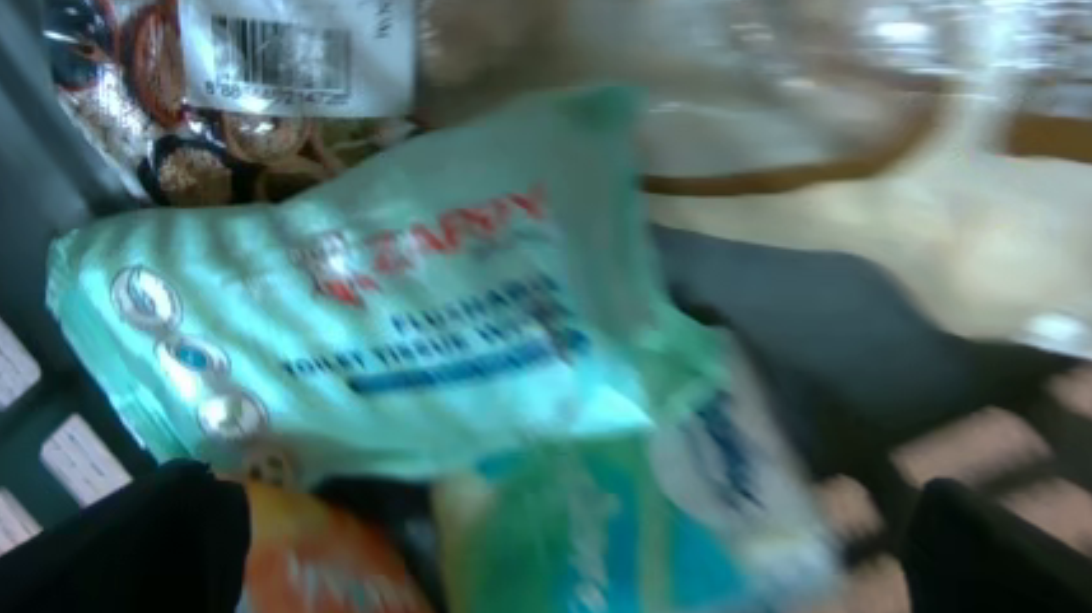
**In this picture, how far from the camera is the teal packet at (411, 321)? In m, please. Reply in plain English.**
Looking through the camera, the teal packet at (411, 321) is about 0.148 metres away.

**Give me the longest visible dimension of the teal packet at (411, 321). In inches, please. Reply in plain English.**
The true length of the teal packet at (411, 321), not its pixel size, is 4.5 inches.

